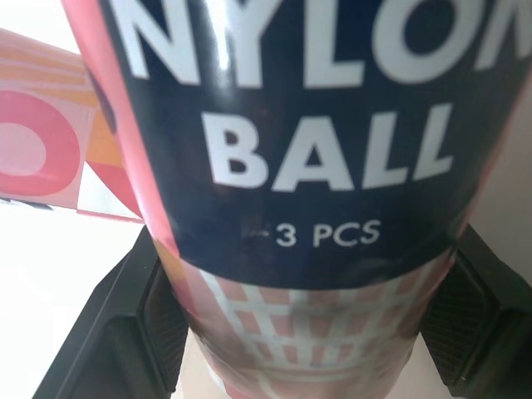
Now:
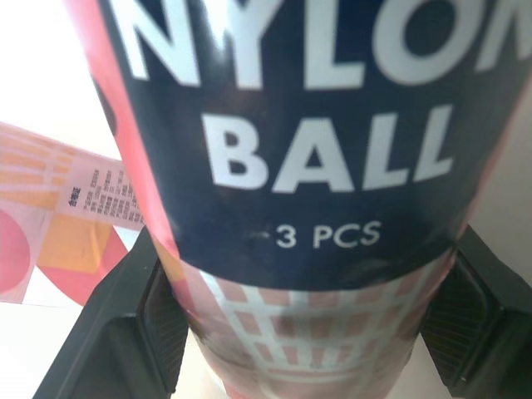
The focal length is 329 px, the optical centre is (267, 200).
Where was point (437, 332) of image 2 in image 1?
on the gripper
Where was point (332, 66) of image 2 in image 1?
moved
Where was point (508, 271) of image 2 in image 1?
on the gripper
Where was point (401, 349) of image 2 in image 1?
on the gripper
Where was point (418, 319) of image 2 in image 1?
on the gripper
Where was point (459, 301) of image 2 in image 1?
on the gripper
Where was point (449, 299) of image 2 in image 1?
on the gripper
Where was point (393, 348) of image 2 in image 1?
on the gripper
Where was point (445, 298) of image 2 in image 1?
on the gripper
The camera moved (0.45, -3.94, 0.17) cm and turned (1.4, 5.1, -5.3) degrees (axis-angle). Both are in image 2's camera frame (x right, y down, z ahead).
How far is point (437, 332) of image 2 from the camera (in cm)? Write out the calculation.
In image 1: it moves with the camera, so can't triangulate
Estimated depth ≈ 6.8 cm
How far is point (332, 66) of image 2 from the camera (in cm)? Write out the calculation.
In image 1: it moved, so can't triangulate
Estimated depth ≈ 3.7 cm
